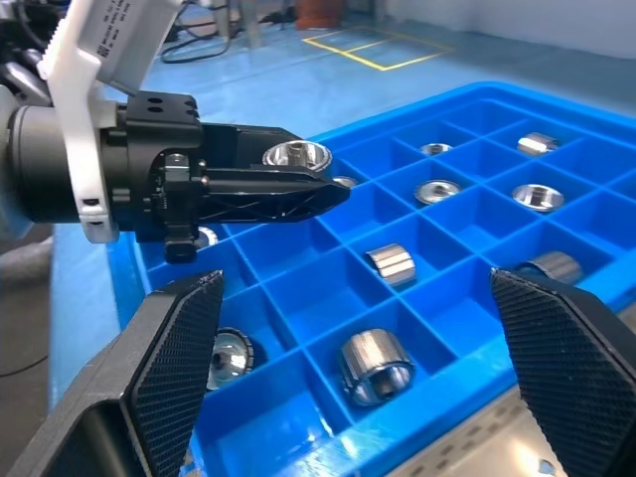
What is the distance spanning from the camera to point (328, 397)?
176 mm

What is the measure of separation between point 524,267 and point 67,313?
11.45 inches

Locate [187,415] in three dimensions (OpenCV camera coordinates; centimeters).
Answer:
(-2.5, 3.6, 7.8)

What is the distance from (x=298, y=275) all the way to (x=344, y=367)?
0.199 feet

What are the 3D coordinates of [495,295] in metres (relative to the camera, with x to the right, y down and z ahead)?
(0.048, 0.015, 0.103)

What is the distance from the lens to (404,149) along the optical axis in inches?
12.42

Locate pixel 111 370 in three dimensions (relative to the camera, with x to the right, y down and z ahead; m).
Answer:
(-0.032, 0.021, 0.062)

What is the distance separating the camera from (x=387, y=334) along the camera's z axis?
0.188 metres

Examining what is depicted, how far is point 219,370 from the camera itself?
19.1 cm

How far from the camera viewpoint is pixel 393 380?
182mm

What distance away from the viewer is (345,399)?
194 millimetres

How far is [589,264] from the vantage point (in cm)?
21.0

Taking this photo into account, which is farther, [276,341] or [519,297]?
[276,341]

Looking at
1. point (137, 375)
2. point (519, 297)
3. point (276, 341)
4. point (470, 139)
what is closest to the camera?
point (137, 375)

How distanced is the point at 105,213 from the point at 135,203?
0.47 inches

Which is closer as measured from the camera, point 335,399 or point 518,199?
point 335,399

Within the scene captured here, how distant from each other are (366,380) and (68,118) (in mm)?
157

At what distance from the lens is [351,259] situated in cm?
23.2

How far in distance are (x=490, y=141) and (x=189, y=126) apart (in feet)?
0.781

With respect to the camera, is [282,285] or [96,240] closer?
[96,240]

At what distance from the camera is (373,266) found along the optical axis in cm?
23.5

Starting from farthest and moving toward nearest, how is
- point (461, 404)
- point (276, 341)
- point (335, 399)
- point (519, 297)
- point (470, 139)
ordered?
point (470, 139), point (276, 341), point (335, 399), point (461, 404), point (519, 297)

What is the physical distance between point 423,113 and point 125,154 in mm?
253
